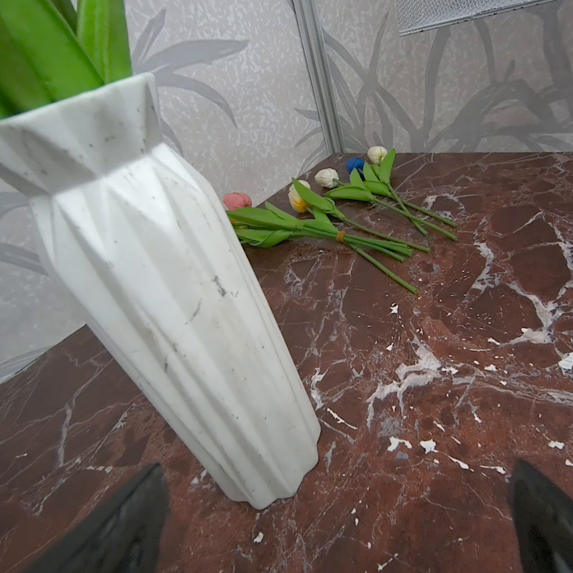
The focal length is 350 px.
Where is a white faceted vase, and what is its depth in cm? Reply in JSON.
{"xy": [140, 248], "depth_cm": 14.1}
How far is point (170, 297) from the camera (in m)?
0.15
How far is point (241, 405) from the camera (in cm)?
19.3
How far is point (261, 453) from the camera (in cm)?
21.4
